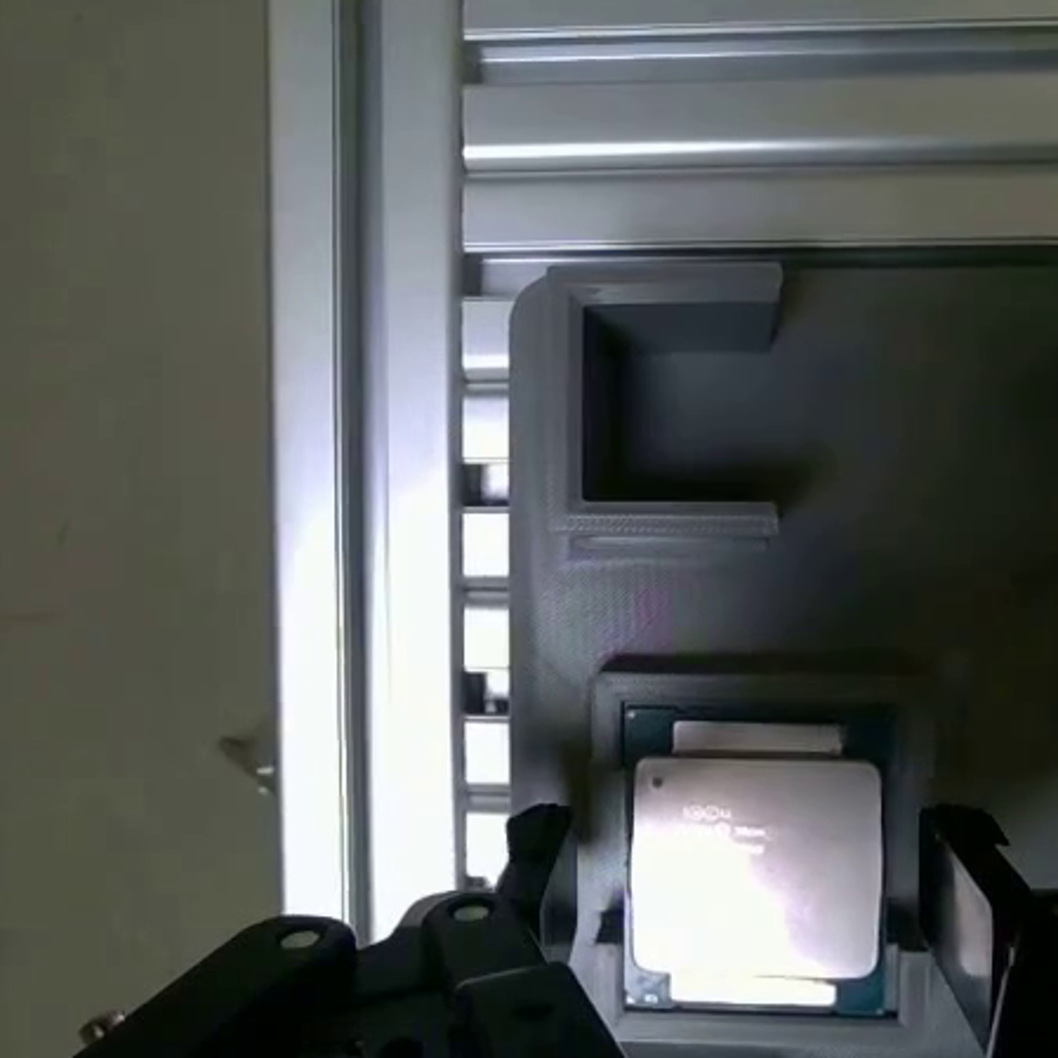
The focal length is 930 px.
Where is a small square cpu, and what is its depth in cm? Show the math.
Location: (757, 882)
Edge pixels: (630, 882), (882, 882)
Span in the image = 882 − 630 = 252 px
Real span ≈ 4.2 cm
Distance from the camera = focal length × real span ÷ span in the image = 930 × 4.2 ÷ 252 = 15.5 cm
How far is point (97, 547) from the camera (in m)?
0.872
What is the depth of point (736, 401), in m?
0.166
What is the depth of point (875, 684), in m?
0.157
